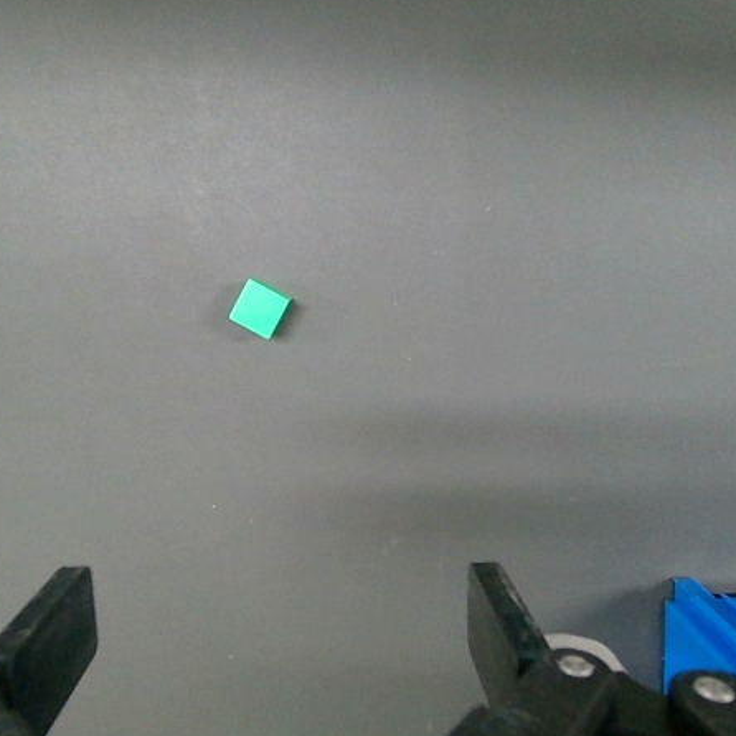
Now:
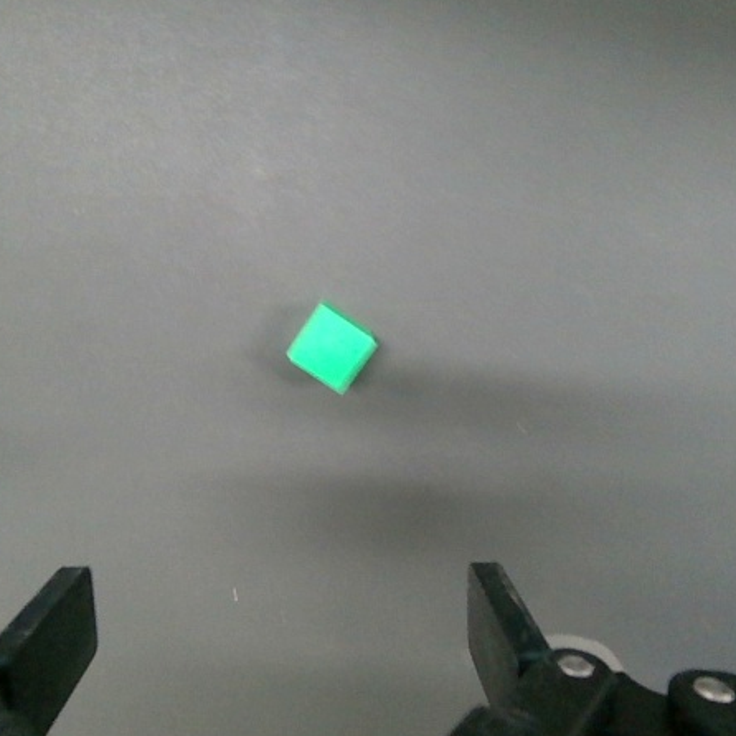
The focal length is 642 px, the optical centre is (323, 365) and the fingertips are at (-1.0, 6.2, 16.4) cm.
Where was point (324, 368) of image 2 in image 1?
[255, 323]
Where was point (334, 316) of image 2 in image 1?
[262, 287]
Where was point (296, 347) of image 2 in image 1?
[234, 310]
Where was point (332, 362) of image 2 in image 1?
[261, 318]
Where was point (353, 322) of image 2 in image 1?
[276, 290]
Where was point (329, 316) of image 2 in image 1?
[258, 287]
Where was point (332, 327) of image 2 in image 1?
[258, 293]
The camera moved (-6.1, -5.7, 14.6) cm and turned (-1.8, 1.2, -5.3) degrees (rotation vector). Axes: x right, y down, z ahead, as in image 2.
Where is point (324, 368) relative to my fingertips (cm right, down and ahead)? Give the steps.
In image 1: (255, 323)
Lens distortion: small
Without the rotation = (255, 323) rotated by (1.8, -1.2, 5.3) degrees = (246, 296)
Shift in x = 246 - 324 = -78 px
Pixels from centre = 246 - 323 = -77 px
Depth = (focal length * move right - pixels from centre * move ahead) / shift = (642 * (-6.1) - (-77) * 14.6) / (-78) = (-3916.2 - (-1124.2)) / (-78) = -2792 / (-78) = 35.8 cm
Right of the camera = (x - centre x) * depth / focal length = (324 - 323) * 35.8 / 642 = 0.1 cm
Down from the camera = (y - centre y) * depth / focal length = (368 - 365) * 35.8 / 642 = 0.2 cm
From the fingertips = (right, down, depth) - fingertips = (0.1, 0.2, 35.8) - (-1.0, 6.2, 16.4) = (1.1, -6.0, 19.4) cm
Between the fingers? no
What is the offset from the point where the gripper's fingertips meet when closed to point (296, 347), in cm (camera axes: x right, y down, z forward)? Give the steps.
In image 1: (234, 310)
Lens distortion: small
Without the rotation = (234, 310) rotated by (1.8, -1.2, 5.3) degrees = (226, 281)
Shift in x = 226 - 296 = -70 px
Pixels from centre = 226 - 323 = -97 px
Depth = (focal length * move right - pixels from centre * move ahead) / shift = (642 * (-6.1) - (-97) * 14.6) / (-70) = (-3916.2 - (-1416.2)) / (-70) = -2500 / (-70) = 35.7 cm
Right of the camera = (x - centre x) * depth / focal length = (296 - 323) * 35.7 / 642 = -1.5 cm
Down from the camera = (y - centre y) * depth / focal length = (347 - 365) * 35.7 / 642 = -1.0 cm
From the fingertips = (right, down, depth) - fingertips = (-1.5, -1.0, 35.7) - (-1.0, 6.2, 16.4) = (-0.5, -7.2, 19.3) cm
Between the fingers? no
